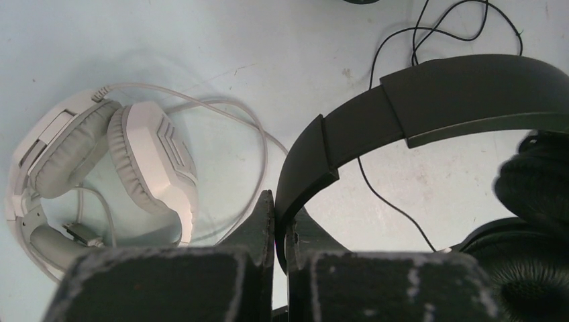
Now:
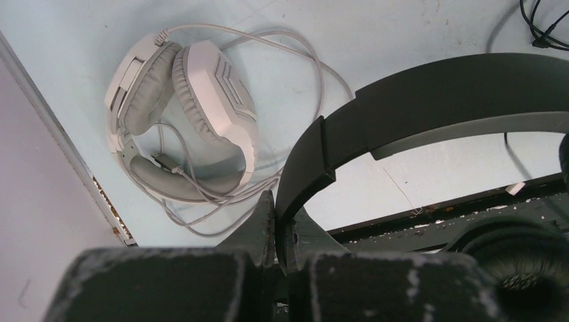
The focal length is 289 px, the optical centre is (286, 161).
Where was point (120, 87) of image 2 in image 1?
[39, 140]
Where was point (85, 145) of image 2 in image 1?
out of view
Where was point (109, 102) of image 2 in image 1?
[18, 157]
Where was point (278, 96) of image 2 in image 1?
[221, 162]
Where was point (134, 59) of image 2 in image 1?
[64, 111]
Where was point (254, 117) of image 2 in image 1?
[195, 182]
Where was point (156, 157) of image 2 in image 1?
[69, 227]
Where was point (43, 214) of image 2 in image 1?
out of view
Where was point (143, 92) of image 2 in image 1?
[68, 146]
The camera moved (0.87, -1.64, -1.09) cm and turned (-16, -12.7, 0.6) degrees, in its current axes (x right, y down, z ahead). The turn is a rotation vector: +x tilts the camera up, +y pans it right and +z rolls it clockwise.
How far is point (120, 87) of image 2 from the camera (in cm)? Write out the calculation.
Match in image 1: (39, 140)
Lens distortion: small
Corrected for the turn = (39, 140) rotated by (16, 12.7, -0.6) degrees = (123, 66)
Shift in y = 66 - 87 = -21 px
Pixels from centre = 66 - 161 = -95 px
Depth = (focal length * move down - pixels from centre * move ahead) / shift = (289 * (-1.64) - (-95) * (-1.09)) / (-21) = (-473.96 - 103.55) / (-21) = -577.51 / (-21) = 27.5 cm
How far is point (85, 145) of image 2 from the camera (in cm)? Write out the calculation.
Match in image 1: out of view, so can't triangulate
Depth: about 42.5 cm
